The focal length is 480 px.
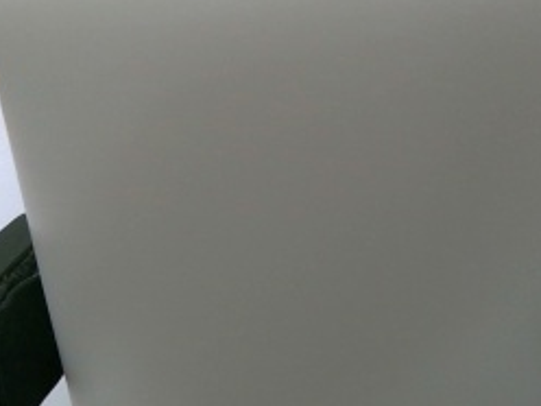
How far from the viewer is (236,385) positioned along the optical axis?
6.4cm

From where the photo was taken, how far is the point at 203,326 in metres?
0.06

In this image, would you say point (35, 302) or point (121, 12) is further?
point (35, 302)

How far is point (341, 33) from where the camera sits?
48 millimetres

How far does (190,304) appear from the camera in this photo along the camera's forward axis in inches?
2.36

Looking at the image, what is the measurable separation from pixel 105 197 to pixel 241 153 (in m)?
0.02

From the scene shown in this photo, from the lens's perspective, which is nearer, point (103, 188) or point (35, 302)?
point (103, 188)

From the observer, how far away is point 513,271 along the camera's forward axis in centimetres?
5.9

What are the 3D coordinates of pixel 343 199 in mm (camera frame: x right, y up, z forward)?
(8, 0, 55)

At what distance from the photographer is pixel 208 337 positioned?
2.42 inches

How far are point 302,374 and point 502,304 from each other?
2.7 centimetres

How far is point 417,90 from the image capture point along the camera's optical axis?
50 millimetres

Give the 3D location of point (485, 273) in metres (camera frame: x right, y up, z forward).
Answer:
(0.026, -0.009, 0.058)

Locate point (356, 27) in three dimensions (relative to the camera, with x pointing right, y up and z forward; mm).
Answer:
(8, 17, 48)

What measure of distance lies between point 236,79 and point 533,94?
31 mm

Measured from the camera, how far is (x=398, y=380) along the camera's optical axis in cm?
6.3

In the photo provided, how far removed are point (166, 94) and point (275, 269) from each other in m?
0.02

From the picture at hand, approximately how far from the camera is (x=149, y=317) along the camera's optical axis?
0.06 metres

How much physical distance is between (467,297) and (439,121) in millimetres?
23

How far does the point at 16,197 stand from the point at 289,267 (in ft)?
0.88
